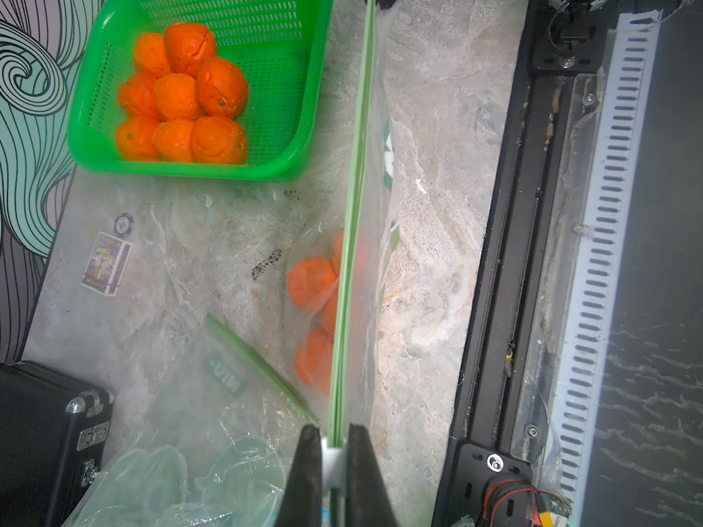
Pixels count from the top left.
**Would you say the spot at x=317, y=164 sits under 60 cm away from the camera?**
Yes.

